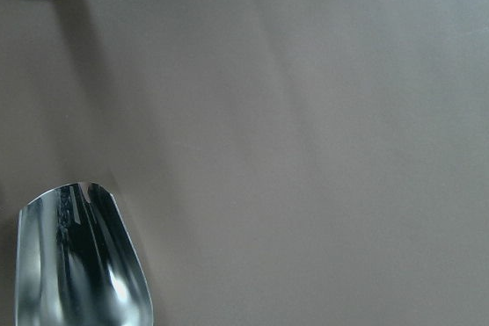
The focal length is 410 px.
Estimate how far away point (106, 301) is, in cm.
30.3
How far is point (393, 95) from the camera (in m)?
0.34
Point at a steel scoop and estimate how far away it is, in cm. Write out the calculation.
Position in the image: (84, 316)
Edges: (16, 286), (146, 286)
Apparent size = 146 - 16 = 130 px
Physical size ≈ 9.4 cm
Distance = focal length · physical size / apparent size = 410 · 9.4 / 130 = 29.6 cm
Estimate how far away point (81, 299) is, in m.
0.30
